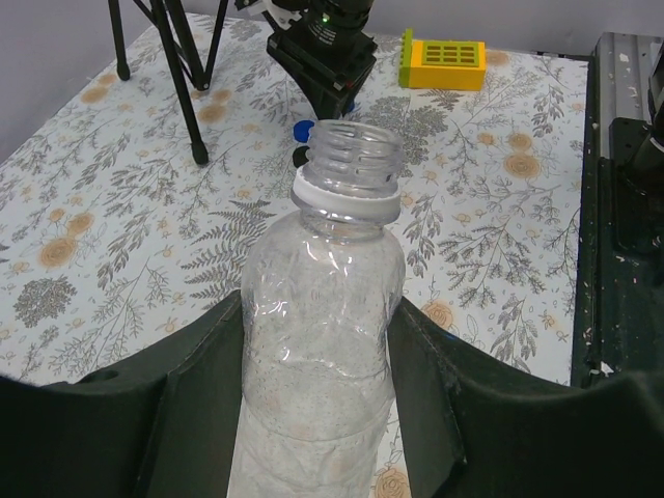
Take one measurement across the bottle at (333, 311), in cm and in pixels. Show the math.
Real span ≈ 4.7 cm
Edges: (243, 306), (391, 315)
Apparent span = √((391 − 243)² + (315 − 306)²) = 148 px
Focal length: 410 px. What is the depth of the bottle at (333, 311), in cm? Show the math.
Depth = focal length × real span ÷ apparent span = 410 × 4.7 ÷ 148 = 13.0 cm
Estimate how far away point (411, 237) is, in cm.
42.0
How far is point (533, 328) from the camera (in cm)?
35.7
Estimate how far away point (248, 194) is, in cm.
47.0
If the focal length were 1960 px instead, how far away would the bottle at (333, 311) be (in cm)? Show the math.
Depth = focal length × real span ÷ apparent span = 1960 × 4.7 ÷ 148 = 62.2 cm
